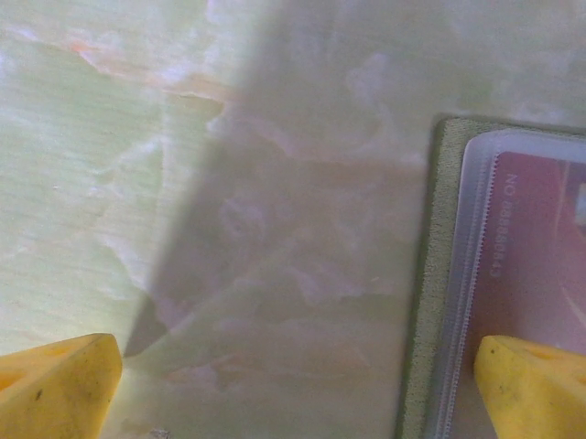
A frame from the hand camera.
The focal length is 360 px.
### At what distance from the camera does the point at (360, 230) appear? Use a full sentence.
In camera coordinates, the point at (360, 230) has a depth of 10.1 cm.

### Estimate the distance between the camera and the point at (5, 300). Use a full sentence.
Measured from the camera, the point at (5, 300) is 9.5 cm away.

### I need to know: is the point at (439, 265) over 7 cm from the camera? True or false?
True

### What distance is the point at (502, 14) from the camera at? Use a full sentence.
The distance from the camera to the point at (502, 14) is 10.3 cm.

### What is the Euclidean distance between the point at (5, 300) and the point at (502, 14)? Use a full sentence.
As the crow flies, the point at (5, 300) to the point at (502, 14) is 16.0 cm.

### Let me know the depth of the point at (19, 347). Use a full sentence.
Along the camera's viewing axis, the point at (19, 347) is 9.6 cm out.

### Measure the point at (19, 347) to the point at (439, 265), straight line. Use a full sentence.
In the real scene, the point at (19, 347) and the point at (439, 265) are separated by 11.7 cm, point to point.

